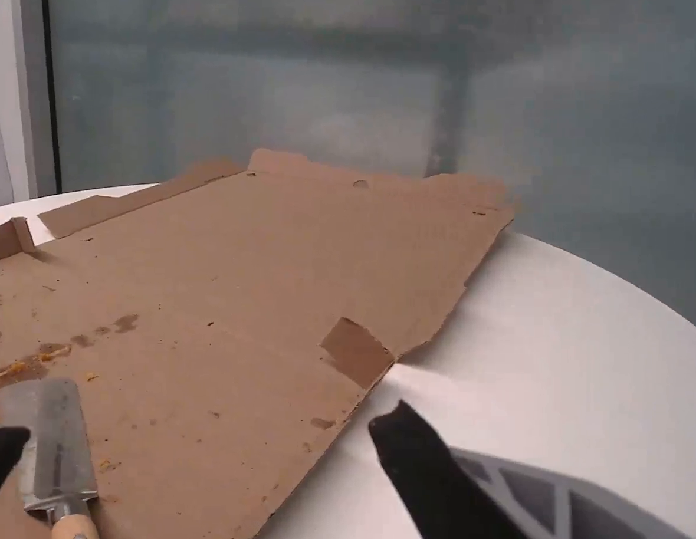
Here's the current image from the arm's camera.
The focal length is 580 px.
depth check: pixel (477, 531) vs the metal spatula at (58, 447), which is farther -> metal spatula at (58, 447)
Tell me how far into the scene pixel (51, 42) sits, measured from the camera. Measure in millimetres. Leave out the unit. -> 1201
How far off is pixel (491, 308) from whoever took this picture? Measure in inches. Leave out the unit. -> 23.1
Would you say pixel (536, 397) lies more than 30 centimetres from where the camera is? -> yes
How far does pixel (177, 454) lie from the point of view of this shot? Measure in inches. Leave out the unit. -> 13.3
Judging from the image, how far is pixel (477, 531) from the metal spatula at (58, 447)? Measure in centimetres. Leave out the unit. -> 31.5
